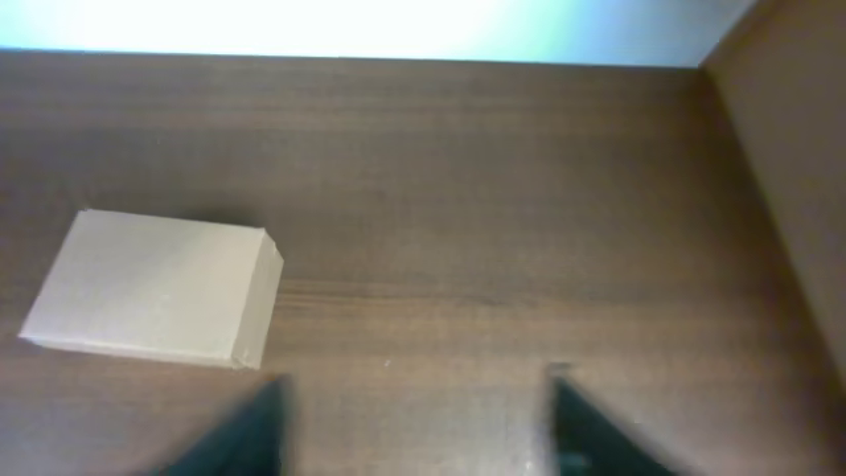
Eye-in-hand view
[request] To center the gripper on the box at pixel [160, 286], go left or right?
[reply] left
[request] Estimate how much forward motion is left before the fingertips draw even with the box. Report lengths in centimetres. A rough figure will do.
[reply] 28 cm
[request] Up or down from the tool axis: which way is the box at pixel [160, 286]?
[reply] down
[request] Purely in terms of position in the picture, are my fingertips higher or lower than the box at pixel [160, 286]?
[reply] lower
